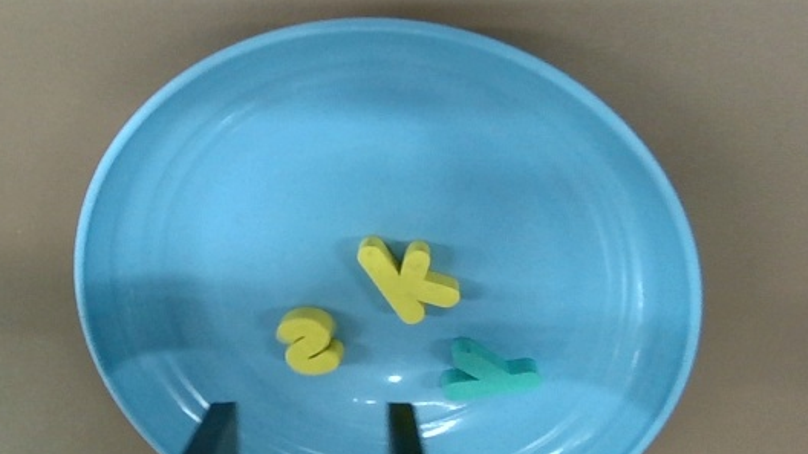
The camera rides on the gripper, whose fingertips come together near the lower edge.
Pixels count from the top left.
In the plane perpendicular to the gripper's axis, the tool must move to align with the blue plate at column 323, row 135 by 0.3 cm to the right and 8.4 cm up.
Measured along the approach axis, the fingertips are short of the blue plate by 2.6 cm.
